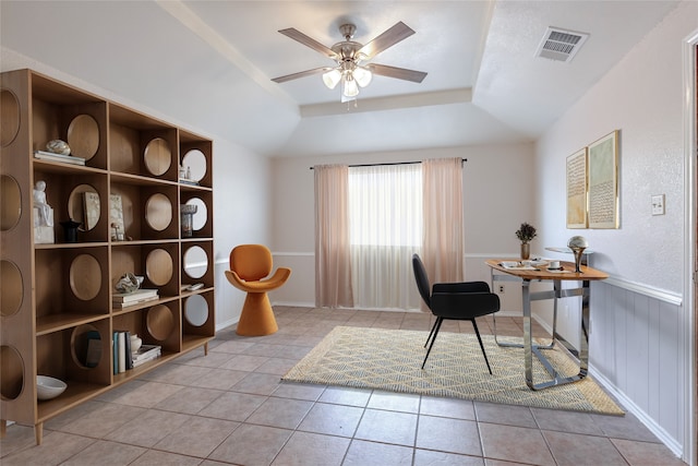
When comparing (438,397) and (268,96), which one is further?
(268,96)

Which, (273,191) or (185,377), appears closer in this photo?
(185,377)

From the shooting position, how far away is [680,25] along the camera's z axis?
5.57 feet

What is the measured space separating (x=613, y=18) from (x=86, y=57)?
10.8 ft

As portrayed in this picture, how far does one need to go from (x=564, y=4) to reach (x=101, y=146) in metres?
2.95

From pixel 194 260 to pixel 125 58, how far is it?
1.87m

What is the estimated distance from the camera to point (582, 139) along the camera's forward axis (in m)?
2.88

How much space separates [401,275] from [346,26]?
3.19m

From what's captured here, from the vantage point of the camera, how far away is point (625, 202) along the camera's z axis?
2.21 meters

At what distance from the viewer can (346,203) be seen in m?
4.93

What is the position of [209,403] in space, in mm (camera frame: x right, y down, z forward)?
(-913, 1117, 2264)

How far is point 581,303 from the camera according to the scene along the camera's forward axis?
256 cm

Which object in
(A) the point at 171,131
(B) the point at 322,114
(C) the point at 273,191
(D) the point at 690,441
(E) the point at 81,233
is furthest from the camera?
(C) the point at 273,191

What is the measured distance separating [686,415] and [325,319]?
337 centimetres

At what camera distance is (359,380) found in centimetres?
257

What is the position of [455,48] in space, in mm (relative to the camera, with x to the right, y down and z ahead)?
(886, -1536, 2873)

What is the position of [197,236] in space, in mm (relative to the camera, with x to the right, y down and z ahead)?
(-1463, 32, 3338)

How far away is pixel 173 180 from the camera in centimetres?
285

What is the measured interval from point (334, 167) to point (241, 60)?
216cm

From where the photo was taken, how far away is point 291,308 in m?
5.05

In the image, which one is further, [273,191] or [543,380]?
[273,191]

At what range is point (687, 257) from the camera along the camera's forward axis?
165cm

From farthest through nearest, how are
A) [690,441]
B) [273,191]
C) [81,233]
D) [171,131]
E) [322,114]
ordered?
[273,191]
[322,114]
[171,131]
[81,233]
[690,441]
